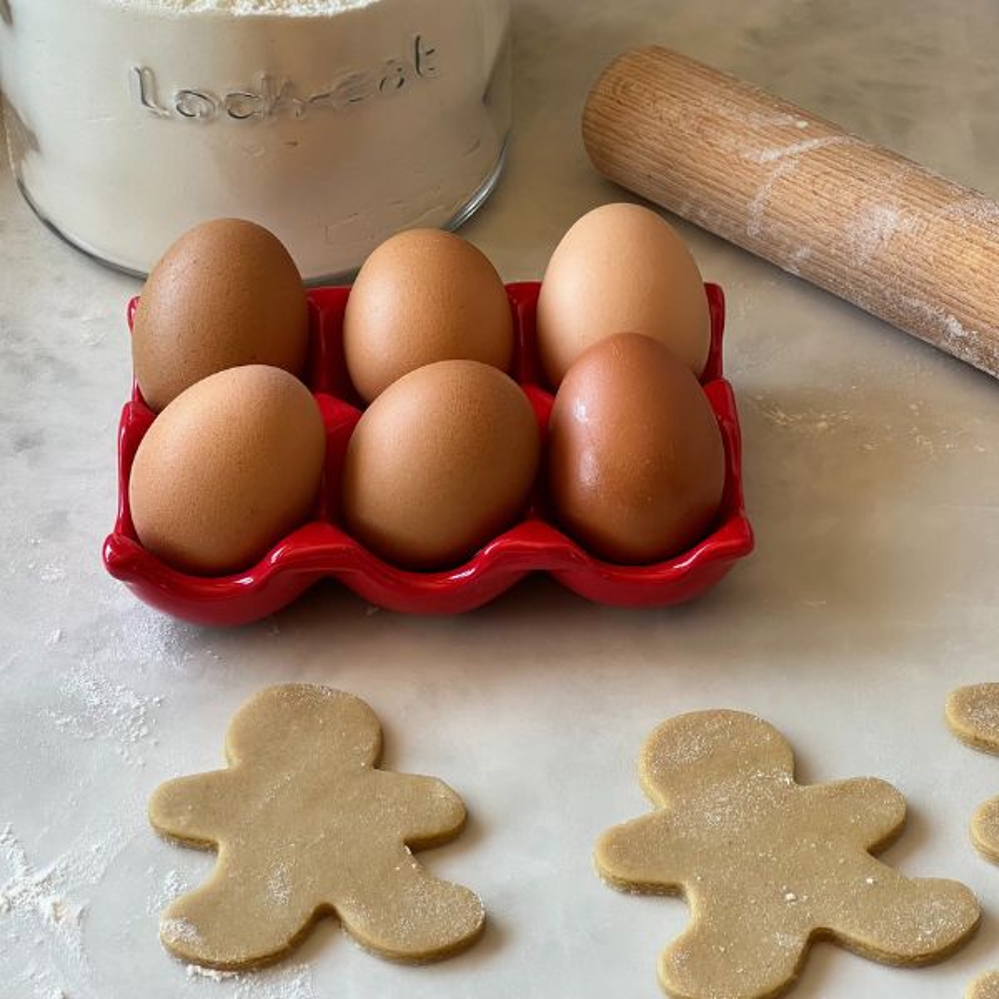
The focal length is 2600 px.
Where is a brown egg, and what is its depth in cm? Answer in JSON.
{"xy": [633, 453], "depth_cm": 64.5}
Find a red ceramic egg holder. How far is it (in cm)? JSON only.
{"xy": [428, 586], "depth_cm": 65.4}
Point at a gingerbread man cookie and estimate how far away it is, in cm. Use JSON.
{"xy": [310, 838], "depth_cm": 61.3}
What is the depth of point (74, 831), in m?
0.626
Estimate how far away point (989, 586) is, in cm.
68.9
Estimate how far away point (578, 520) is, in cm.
65.9
